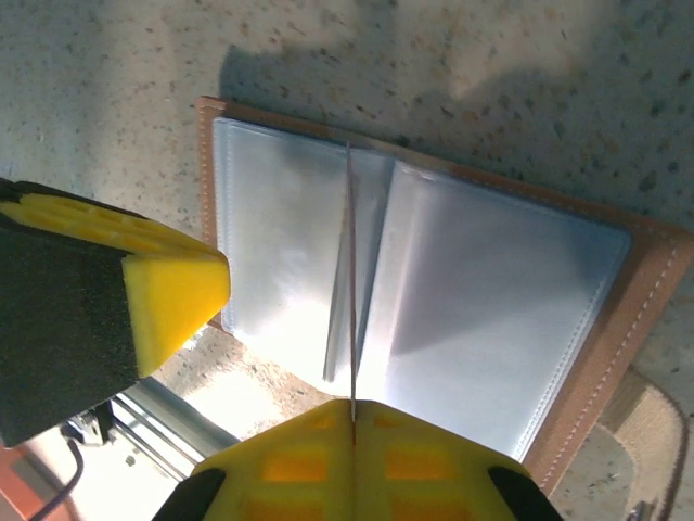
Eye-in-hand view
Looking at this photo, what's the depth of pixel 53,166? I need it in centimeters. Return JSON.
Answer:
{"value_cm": 25.0}
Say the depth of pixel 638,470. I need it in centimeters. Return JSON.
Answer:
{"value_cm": 12.3}
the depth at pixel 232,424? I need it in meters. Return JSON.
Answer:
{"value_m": 0.244}
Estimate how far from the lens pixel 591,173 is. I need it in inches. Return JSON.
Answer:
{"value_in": 4.0}
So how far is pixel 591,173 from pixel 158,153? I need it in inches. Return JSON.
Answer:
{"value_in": 6.7}
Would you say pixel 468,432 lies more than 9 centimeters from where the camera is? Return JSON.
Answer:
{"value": true}
